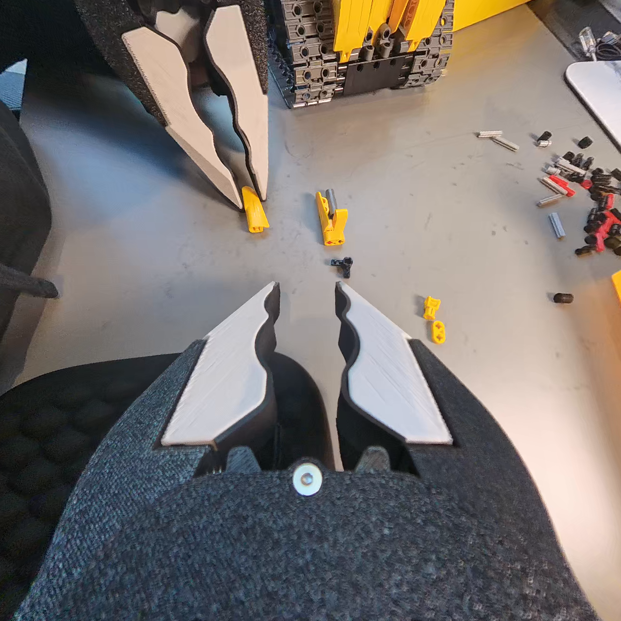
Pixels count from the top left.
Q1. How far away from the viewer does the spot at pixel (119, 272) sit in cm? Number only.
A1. 18.0

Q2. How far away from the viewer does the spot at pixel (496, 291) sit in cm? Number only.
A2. 19.5

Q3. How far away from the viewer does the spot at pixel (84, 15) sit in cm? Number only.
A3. 12.8

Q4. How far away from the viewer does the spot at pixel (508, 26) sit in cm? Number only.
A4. 32.2

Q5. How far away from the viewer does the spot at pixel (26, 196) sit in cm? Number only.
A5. 17.6

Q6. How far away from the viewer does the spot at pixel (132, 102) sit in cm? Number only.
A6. 23.4

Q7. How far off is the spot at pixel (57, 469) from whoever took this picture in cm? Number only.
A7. 12.3

